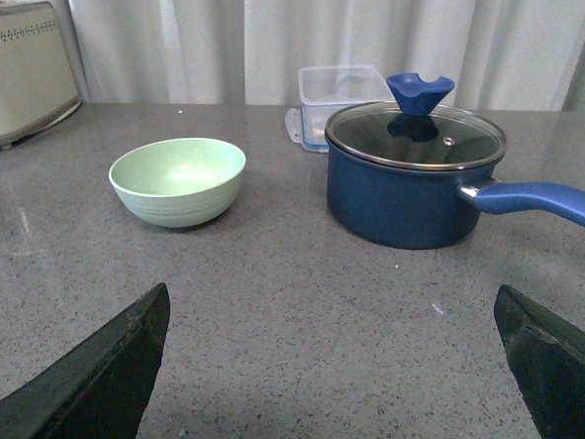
How far must the arm move sideways so the gripper is aligned with the dark navy pot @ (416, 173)? Tell me briefly. Answer: Estimate: 9.0 centimetres to the right.
Test item: indicate whether the green bowl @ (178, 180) is located left or right of the gripper. Answer in a sentence. Answer: That's left.
To get my fingers lined up with the long blue handle, which way and how far do I move sideways? Answer in a sentence. Answer: I'd say 16.4 centimetres to the right.
remaining TCP advance to the green bowl? Tell me briefly. Answer: 32.9 centimetres.
how far do I still have to push forward to be even with the dark navy pot
Answer in a sentence. Answer: It's 21.0 centimetres.
